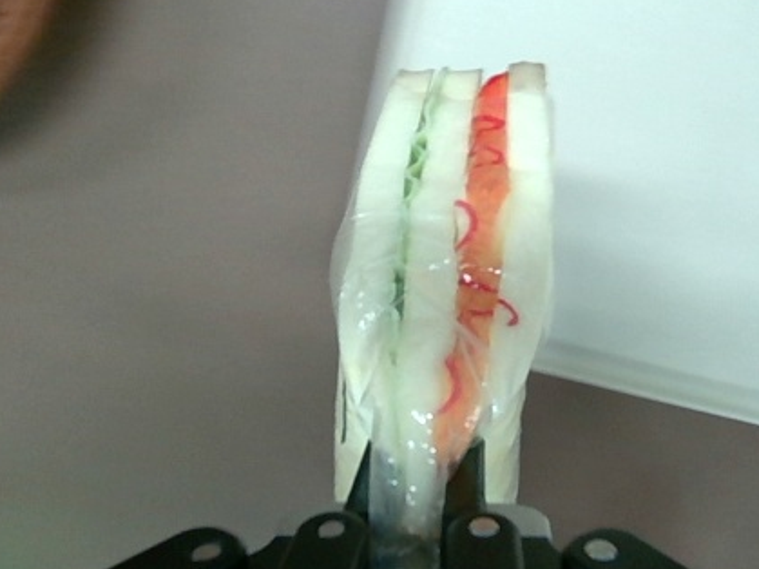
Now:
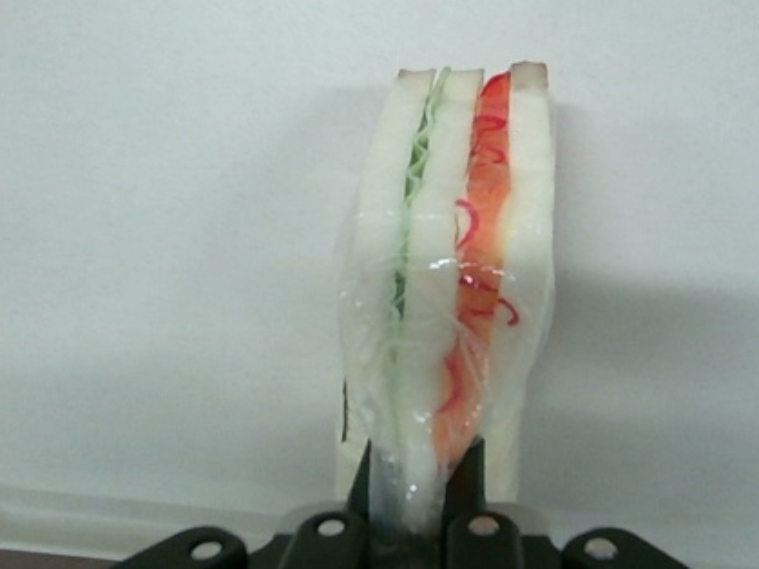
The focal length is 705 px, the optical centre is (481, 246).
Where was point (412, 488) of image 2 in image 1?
moved
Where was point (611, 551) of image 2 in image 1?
on the gripper
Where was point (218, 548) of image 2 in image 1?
on the gripper
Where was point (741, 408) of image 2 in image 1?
out of view
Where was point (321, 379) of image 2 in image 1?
[594, 256]
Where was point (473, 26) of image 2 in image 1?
[729, 50]
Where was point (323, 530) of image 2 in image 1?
on the gripper
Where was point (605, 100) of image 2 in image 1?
out of view
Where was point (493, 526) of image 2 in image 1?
on the gripper
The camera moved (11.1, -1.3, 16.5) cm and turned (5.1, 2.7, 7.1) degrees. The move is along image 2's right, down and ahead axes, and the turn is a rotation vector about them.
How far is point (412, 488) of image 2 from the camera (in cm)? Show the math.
Match in image 1: it moved, so can't triangulate
Estimated depth ~ 14.7 cm
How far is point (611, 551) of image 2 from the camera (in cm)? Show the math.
Match in image 1: it moves with the camera, so can't triangulate
Estimated depth ~ 10.7 cm
